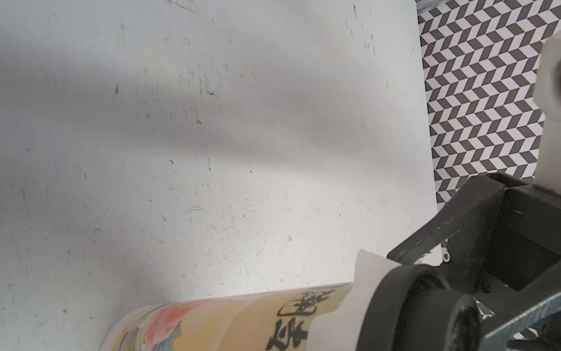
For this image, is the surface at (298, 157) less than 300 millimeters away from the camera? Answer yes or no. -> No
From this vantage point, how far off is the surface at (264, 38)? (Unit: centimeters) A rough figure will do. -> 35 centimeters
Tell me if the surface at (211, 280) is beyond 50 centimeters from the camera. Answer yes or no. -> No
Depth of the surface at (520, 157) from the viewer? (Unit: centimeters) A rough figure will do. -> 65 centimeters
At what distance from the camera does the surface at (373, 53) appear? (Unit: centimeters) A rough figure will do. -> 56 centimeters
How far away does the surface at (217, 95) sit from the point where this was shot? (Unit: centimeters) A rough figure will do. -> 29 centimeters
